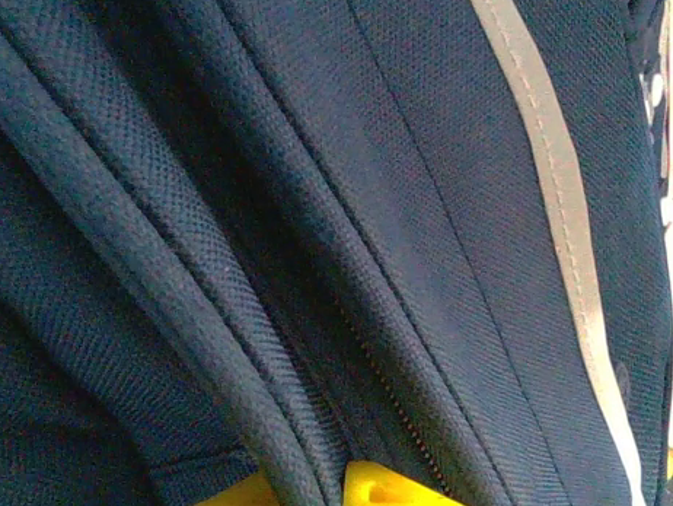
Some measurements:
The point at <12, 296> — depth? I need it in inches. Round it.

3 in

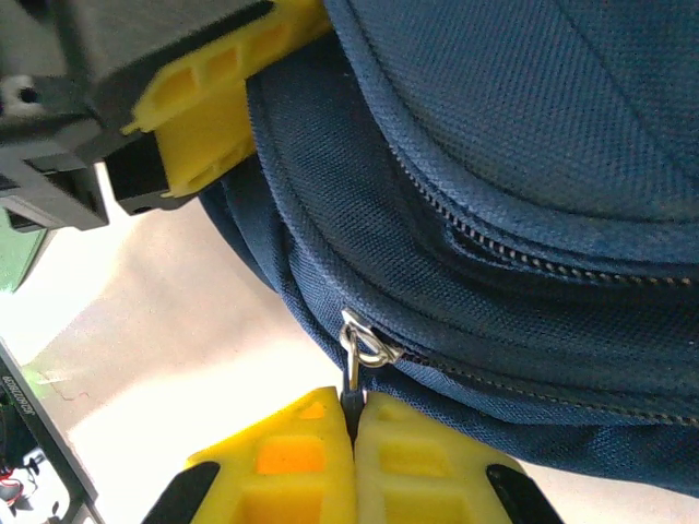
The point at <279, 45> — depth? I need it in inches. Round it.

4 in

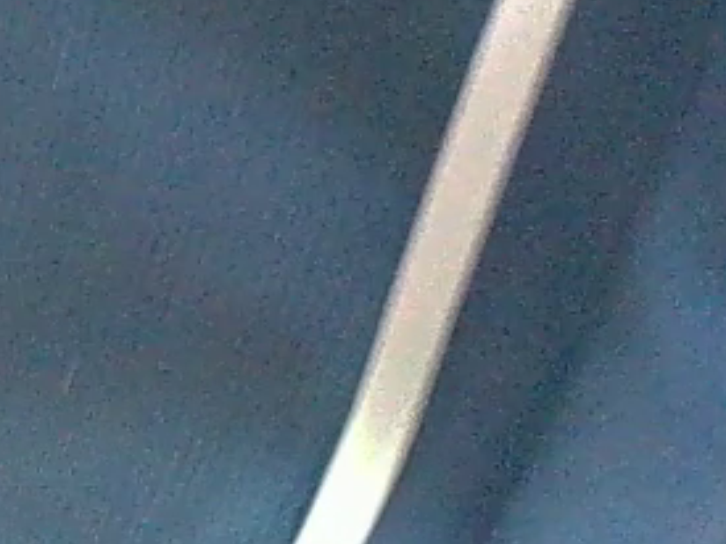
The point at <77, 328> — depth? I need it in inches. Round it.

7 in

